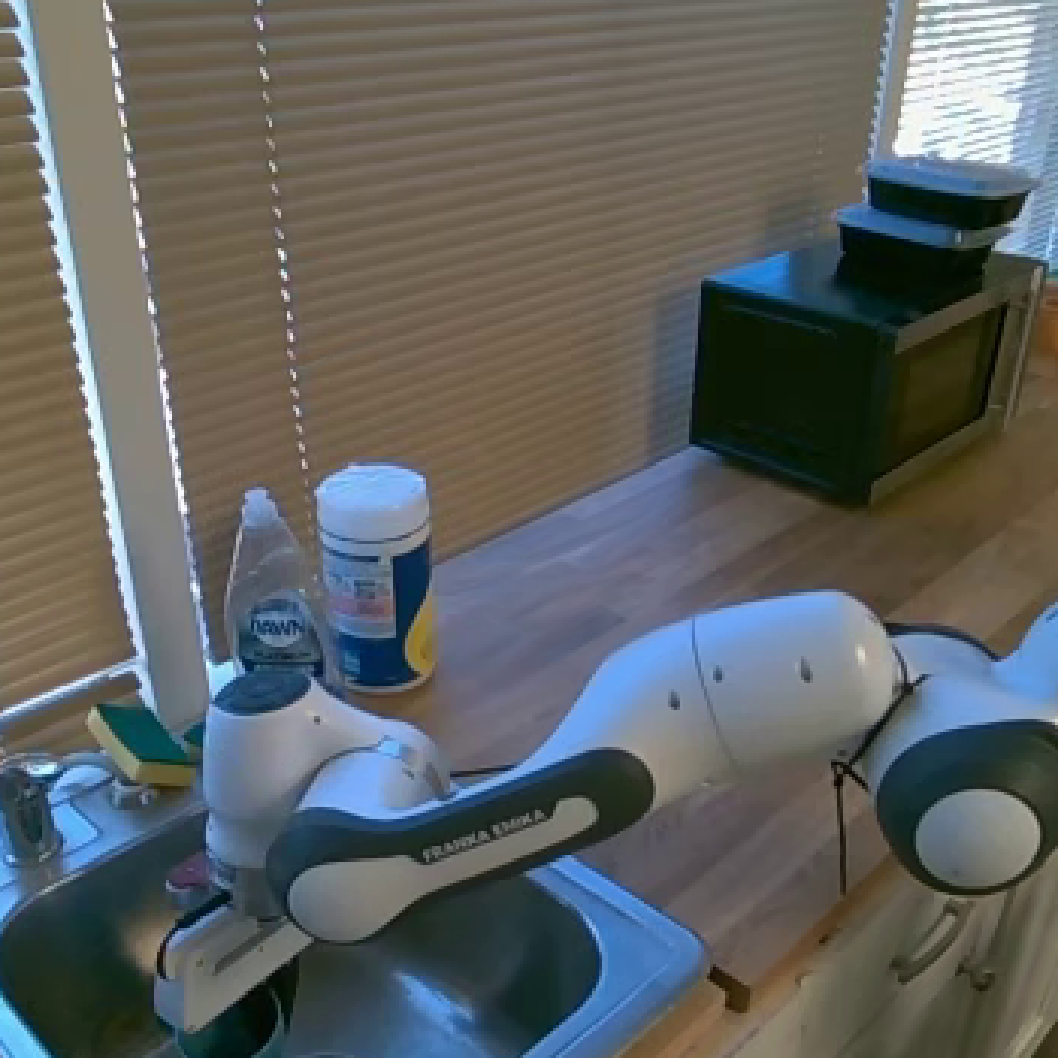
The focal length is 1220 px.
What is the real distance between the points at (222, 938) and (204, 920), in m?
0.019
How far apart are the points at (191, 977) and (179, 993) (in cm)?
1.6
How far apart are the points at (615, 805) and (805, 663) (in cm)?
14.4
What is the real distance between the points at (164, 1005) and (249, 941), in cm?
7.5
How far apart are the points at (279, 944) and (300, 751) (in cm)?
19.7
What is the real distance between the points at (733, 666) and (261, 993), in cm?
48.1
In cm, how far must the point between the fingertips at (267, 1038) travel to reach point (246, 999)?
5.8
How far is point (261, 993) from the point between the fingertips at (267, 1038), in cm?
7.4
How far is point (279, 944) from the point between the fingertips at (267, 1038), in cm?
11.8
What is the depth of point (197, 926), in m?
0.891
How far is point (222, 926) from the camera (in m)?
0.897
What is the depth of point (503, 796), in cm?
75.1
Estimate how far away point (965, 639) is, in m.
0.820
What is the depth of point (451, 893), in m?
0.778
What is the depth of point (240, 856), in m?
0.884
